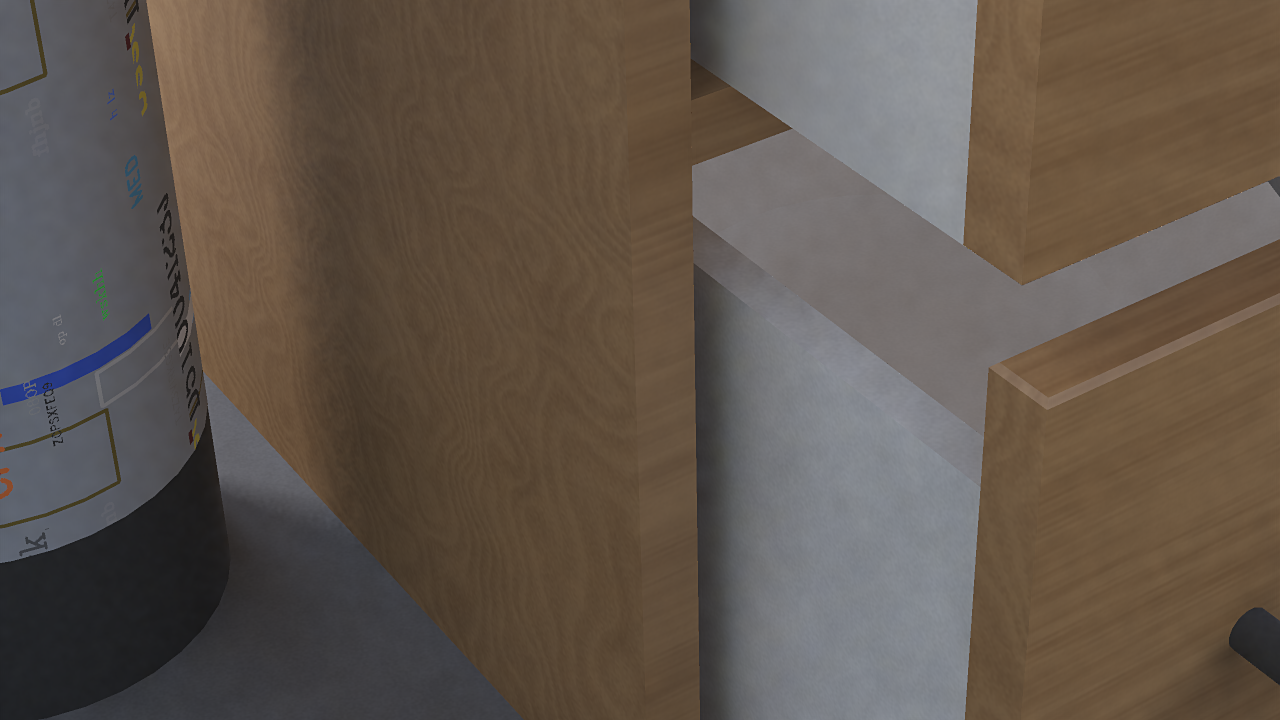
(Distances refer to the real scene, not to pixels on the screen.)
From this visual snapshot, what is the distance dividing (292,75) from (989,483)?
0.182 m

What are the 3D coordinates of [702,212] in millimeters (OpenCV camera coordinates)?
(15, -35, 602)

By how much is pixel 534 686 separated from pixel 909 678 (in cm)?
10.5

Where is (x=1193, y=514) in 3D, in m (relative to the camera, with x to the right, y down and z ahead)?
(0.081, 0.023, 0.370)

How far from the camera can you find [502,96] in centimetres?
40.6

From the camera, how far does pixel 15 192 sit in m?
0.434

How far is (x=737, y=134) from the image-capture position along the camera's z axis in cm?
38.8

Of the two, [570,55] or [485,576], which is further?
[485,576]

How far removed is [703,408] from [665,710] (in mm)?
57

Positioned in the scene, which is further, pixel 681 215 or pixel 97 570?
pixel 97 570

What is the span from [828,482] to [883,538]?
14 mm

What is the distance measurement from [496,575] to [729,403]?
0.081 m

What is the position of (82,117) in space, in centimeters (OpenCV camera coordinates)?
(-9.6, -4.2, 43.8)

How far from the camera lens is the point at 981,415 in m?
0.538

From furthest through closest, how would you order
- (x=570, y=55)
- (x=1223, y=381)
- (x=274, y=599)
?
(x=274, y=599)
(x=570, y=55)
(x=1223, y=381)

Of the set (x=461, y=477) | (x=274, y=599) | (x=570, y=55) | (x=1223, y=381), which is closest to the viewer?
(x=1223, y=381)

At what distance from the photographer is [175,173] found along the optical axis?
0.558 meters

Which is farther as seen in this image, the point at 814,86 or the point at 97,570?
the point at 97,570

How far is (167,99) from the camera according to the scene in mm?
545

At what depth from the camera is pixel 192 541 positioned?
1.656ft

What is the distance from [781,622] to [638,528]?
0.031 m

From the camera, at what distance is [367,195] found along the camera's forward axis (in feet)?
1.536

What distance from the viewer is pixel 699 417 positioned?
0.428 m
